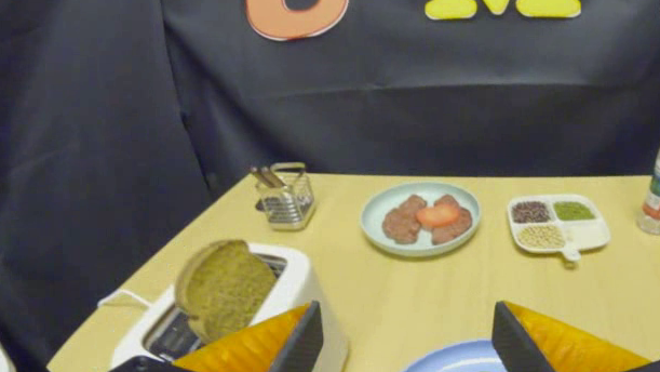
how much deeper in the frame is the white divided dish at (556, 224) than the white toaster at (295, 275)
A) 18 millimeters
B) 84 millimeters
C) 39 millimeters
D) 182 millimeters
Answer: D
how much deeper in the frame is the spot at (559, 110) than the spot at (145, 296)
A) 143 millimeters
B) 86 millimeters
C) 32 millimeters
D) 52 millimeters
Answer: A
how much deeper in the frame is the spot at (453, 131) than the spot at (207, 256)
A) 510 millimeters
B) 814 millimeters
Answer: A
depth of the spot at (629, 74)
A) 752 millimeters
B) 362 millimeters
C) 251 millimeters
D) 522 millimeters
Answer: D
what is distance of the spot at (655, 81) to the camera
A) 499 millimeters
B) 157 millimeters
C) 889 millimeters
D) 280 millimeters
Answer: A
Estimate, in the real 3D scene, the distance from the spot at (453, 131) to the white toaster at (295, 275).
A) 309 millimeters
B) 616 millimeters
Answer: B
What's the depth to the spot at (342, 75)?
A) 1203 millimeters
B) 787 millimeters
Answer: B
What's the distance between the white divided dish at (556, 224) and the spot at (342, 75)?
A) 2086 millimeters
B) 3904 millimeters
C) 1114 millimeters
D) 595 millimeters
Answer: D
